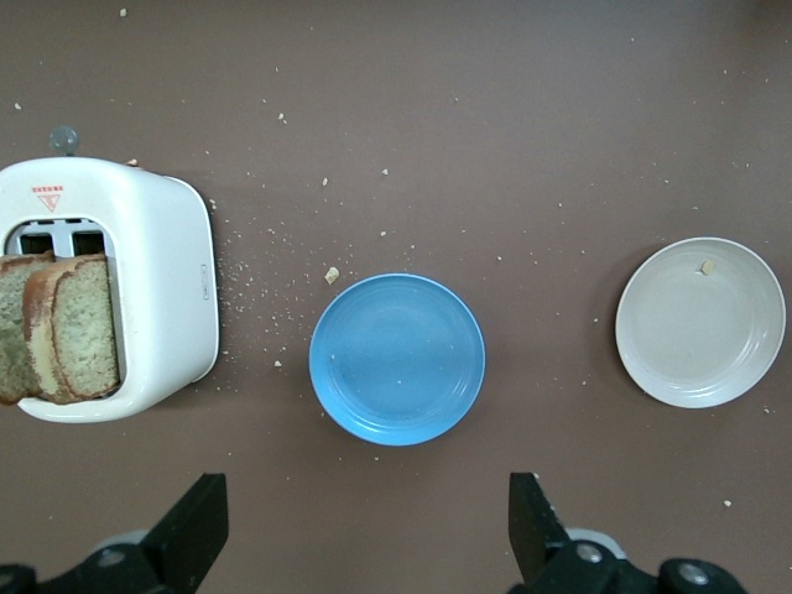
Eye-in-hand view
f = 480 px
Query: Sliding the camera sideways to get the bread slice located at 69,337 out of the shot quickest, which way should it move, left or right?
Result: Right.
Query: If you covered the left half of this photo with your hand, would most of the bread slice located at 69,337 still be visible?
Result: No.
